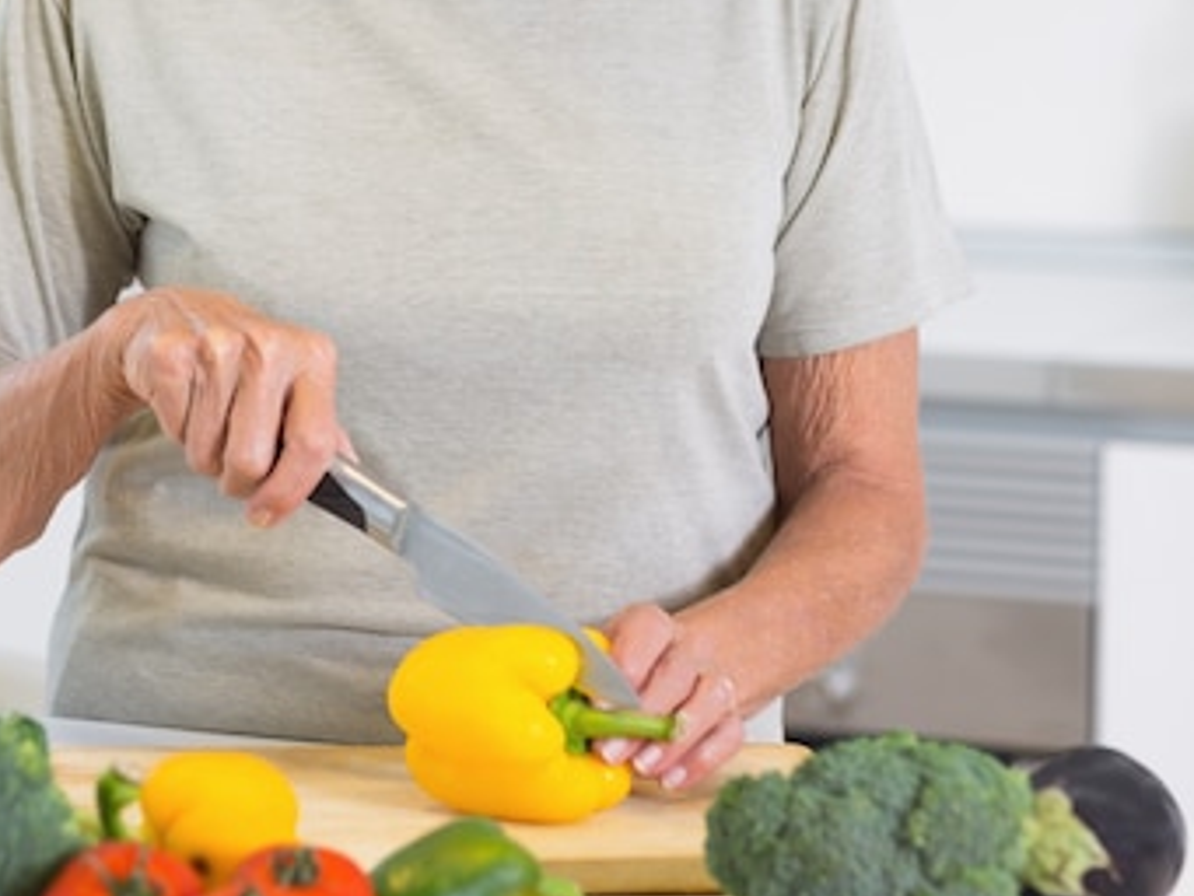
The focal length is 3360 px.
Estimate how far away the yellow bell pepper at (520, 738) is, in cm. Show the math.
Opposite edges: (390, 718), (653, 720)
Physical size ≈ 11.5 cm
Size in the image = √((653 - 390)² + (720 - 718)²) = 263 px
Distance from the camera = focal length × physical size / size in the image = 3360 × 11.5 / 263 = 146.9 cm
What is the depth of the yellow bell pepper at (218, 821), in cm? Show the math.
Opposite edges: (140, 812), (300, 812)
Physical size ≈ 6.2 cm
Size in the image = 300 - 140 = 160 px
Distance from the camera = focal length × physical size / size in the image = 3360 × 6.2 / 160 = 130.2 cm
